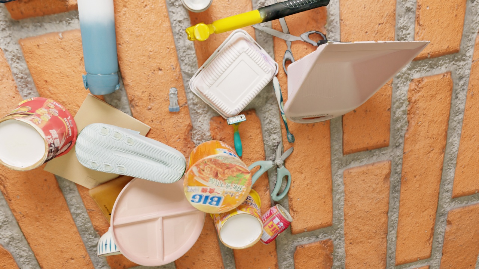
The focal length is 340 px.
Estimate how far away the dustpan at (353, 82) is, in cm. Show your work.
Opposite edges: (297, 123), (427, 41)
Real size parallel to the image plane ≈ 31.6 cm
Apparent size = sqrt((427 - 297)^2 + (123 - 41)^2) = 154 px
Distance from the camera = focal length * real size / apparent size = 340 * 31.6 / 154 = 69.8 cm
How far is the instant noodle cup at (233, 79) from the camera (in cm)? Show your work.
Opposite edges: (261, 46), (206, 104)
Real size parallel to the image plane ≈ 17.1 cm
Apparent size = sqrt((261 - 206)^2 + (104 - 46)^2) = 80 px
Distance from the camera = focal length * real size / apparent size = 340 * 17.1 / 80 = 72.7 cm
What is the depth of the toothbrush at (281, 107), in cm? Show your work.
Opposite edges: (273, 77), (292, 143)
Real size parallel to the image plane ≈ 15.8 cm
Apparent size = sqrt((292 - 273)^2 + (143 - 77)^2) = 69 px
Distance from the camera = focal length * real size / apparent size = 340 * 15.8 / 69 = 77.9 cm
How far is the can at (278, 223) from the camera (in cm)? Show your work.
Opposite edges: (260, 240), (289, 214)
Real size parallel to the image plane ≈ 10.4 cm
Apparent size = sqrt((289 - 260)^2 + (240 - 214)^2) = 39 px
Distance from the camera = focal length * real size / apparent size = 340 * 10.4 / 39 = 90.7 cm
